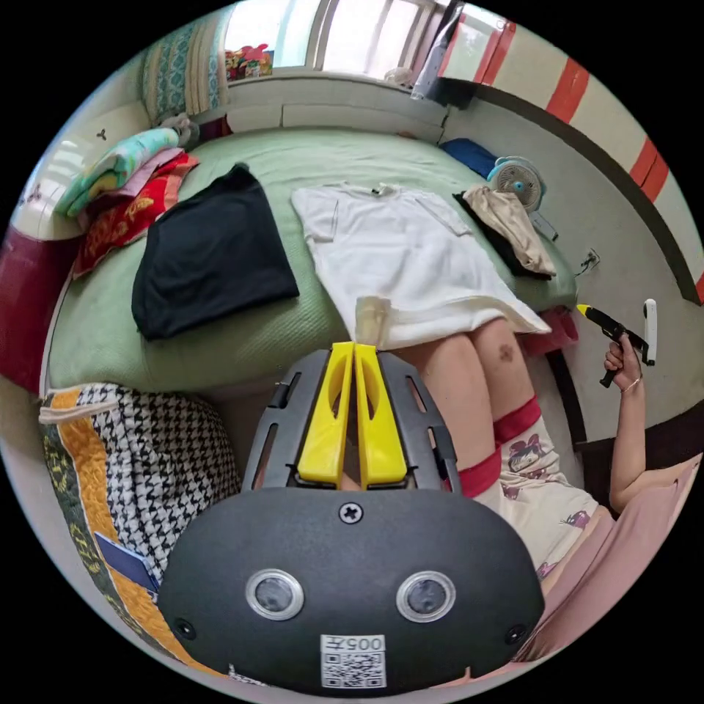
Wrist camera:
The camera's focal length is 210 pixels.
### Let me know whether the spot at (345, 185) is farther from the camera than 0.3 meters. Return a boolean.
true

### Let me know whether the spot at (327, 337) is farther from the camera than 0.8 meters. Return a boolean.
false

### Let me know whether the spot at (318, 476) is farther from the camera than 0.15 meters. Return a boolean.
false

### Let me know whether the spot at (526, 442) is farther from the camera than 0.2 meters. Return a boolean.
true

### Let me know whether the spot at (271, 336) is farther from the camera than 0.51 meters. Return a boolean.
false

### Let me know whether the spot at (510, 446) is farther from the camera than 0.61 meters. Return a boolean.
false

